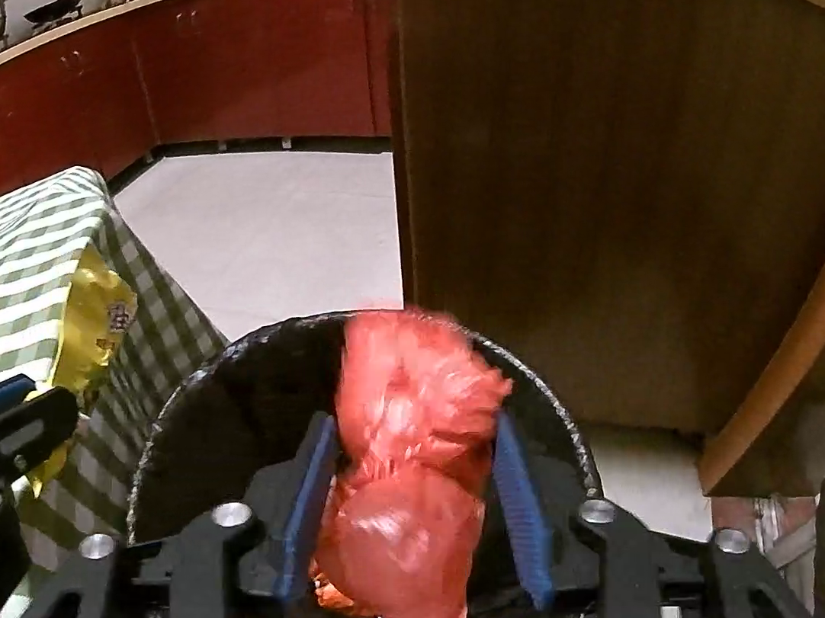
Q: What's the red bag's width, in centimetres? Roughly is fine. Just the number.
A: 4
Q: What's the length of the vector from the bin at column 223, row 384 to the red bag at column 406, row 468, in centimetres? Roughly is fine. Just the number.
A: 17
Q: Along the viewing direction, how far away is the bin, in centimetres? Roughly is fine. Just the number.
A: 24
Q: What's the range from the camera to the red bag, in centimetres? Roughly is fine. Just the number.
A: 11
